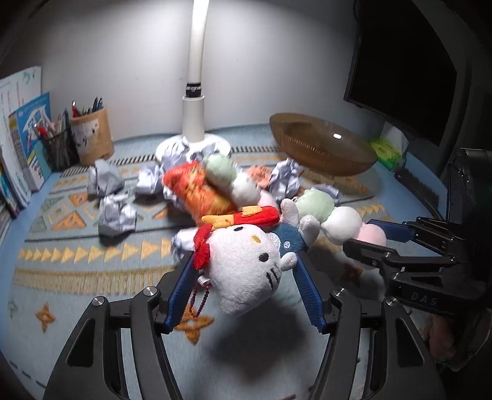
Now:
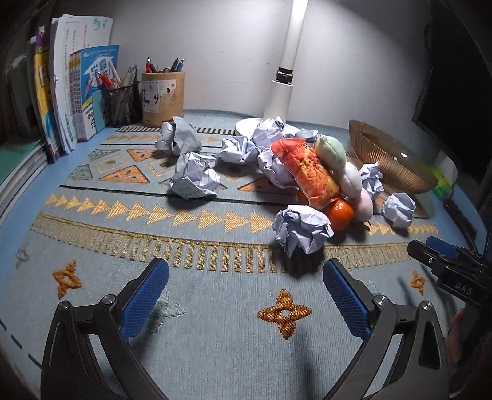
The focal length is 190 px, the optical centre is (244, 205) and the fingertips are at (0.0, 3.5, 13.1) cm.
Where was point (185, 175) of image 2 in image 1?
[104, 219]
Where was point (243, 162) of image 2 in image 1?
[153, 192]
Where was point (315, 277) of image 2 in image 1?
[213, 290]
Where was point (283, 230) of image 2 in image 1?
[174, 255]
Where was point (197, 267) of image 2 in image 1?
[123, 292]
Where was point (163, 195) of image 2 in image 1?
[96, 236]
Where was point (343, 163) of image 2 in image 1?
[229, 180]
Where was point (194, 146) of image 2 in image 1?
[116, 184]
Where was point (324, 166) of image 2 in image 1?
[211, 186]
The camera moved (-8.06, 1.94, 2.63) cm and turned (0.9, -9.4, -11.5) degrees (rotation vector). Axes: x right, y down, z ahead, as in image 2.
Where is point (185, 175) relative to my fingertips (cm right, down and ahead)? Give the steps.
In image 1: (104, 219)
Lens distortion: too large to triangulate
Estimated depth ≈ 20.1 cm
Right of the camera ≈ -6.5 cm
Down from the camera ≈ -3.3 cm
From the fingertips = (right, down, depth) − fingertips = (-6.5, -3.3, 20.1) − (0.0, 3.5, 13.1) = (-6.5, -6.8, 7.0) cm
Between the fingers? no
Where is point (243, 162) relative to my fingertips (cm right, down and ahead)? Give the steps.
In image 1: (153, 192)
Lens distortion: too large to triangulate
Estimated depth ≈ 24.4 cm
Right of the camera = (x − centre x) × depth / focal length = (243 − 244) × 24.4 / 190 = -0.1 cm
Down from the camera = (y − centre y) × depth / focal length = (162 − 205) × 24.4 / 190 = -5.5 cm
From the fingertips = (right, down, depth) − fingertips = (-0.1, -5.5, 24.4) − (0.0, 3.5, 13.1) = (-0.1, -9.0, 11.3) cm
Between the fingers? no
